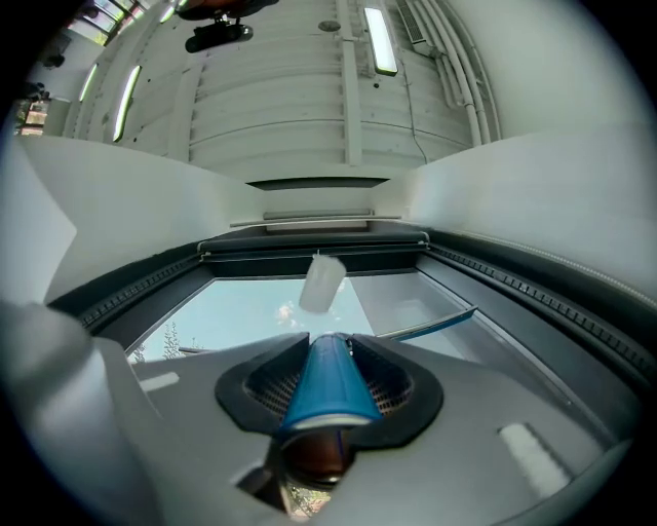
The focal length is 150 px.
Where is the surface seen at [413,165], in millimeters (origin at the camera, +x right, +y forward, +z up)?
(806, 1339, 919)

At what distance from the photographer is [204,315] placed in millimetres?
277

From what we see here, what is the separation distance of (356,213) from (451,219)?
0.743 m

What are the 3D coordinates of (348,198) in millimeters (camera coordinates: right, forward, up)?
(111, 1087, 422)

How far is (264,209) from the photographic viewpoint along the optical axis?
1014mm

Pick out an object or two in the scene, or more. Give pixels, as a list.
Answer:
- light strip (380, 40)

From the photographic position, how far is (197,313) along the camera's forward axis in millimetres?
277

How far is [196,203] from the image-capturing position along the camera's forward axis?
1.263 feet

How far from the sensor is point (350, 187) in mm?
1077

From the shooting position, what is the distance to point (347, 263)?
414mm

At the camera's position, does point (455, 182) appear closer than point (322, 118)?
Yes

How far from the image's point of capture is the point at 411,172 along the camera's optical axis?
56.1cm

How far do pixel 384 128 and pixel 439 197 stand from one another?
133.4cm

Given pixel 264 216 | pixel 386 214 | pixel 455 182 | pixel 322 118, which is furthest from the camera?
pixel 322 118

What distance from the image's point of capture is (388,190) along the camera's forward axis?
794 mm

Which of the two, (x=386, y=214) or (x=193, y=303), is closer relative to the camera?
(x=193, y=303)

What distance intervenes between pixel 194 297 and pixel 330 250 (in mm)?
389

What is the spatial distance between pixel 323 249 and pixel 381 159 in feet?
4.526
